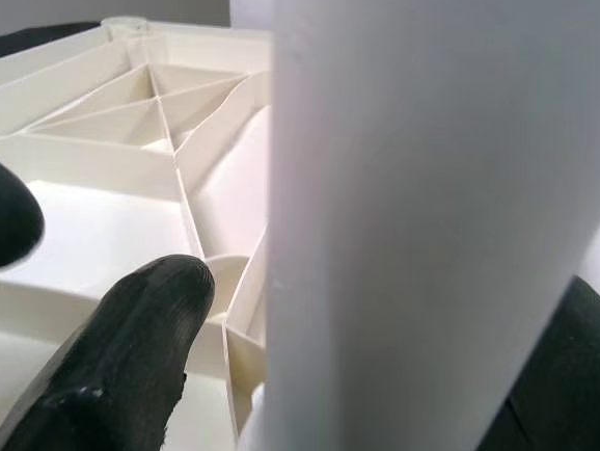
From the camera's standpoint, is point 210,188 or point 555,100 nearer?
point 555,100

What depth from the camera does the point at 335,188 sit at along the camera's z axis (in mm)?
72

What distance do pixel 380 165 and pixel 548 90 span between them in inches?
1.10

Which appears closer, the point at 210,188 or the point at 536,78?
the point at 536,78

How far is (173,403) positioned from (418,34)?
0.07 m

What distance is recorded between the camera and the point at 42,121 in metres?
0.26

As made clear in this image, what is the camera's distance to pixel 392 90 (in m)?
0.07

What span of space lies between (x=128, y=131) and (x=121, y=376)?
0.24m

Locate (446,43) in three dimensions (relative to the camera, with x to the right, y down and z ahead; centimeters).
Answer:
(2.2, -2.7, 6.1)

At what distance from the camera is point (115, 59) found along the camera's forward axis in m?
0.37

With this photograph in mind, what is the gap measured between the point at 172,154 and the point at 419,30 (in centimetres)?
18.9

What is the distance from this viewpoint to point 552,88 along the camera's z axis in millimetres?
64

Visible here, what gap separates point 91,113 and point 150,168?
3.58 inches

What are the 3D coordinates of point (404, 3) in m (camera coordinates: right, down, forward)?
(0.016, -0.035, 0.065)

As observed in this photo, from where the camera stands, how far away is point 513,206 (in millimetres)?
63

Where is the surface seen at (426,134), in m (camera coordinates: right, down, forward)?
(0.019, -0.013, 0.062)

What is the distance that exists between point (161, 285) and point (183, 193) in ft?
0.47

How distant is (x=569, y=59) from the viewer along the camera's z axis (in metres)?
0.06

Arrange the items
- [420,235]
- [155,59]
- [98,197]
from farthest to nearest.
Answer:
[155,59]
[98,197]
[420,235]

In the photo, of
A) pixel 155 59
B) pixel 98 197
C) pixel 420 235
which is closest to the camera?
pixel 420 235

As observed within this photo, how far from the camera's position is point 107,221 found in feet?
0.66

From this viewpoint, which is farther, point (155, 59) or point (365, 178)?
point (155, 59)

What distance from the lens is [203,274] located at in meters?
0.09
